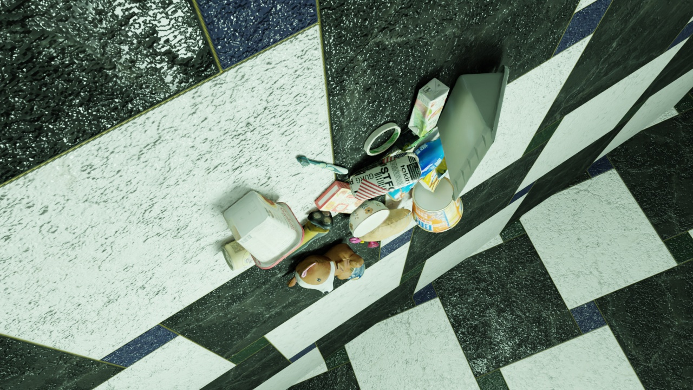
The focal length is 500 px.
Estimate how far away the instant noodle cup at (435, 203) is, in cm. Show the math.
Edges: (443, 177), (442, 232)
Actual size ≈ 15.7 cm
Apparent size = √((443 − 442)² + (232 − 177)²) = 55 px
Distance = focal length × actual size ÷ apparent size = 500 × 15.7 ÷ 55 = 142.7 cm
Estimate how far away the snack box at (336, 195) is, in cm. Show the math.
Edges: (319, 210), (348, 183)
Actual size ≈ 9.2 cm
Apparent size = √((348 − 319)² + (210 − 183)²) = 40 px
Distance = focal length × actual size ÷ apparent size = 500 × 9.2 ÷ 40 = 115.0 cm
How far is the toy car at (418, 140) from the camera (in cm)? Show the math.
Edges: (400, 148), (435, 128)
Actual size ≈ 8.8 cm
Apparent size = √((435 − 400)² + (148 − 128)²) = 40 px
Distance = focal length × actual size ÷ apparent size = 500 × 8.8 ÷ 40 = 110.0 cm
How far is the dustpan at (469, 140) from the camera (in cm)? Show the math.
Edges: (480, 73), (454, 198)
Actual size ≈ 27.7 cm
Apparent size = √((480 − 454)² + (198 − 73)²) = 128 px
Distance = focal length × actual size ÷ apparent size = 500 × 27.7 ÷ 128 = 108.2 cm
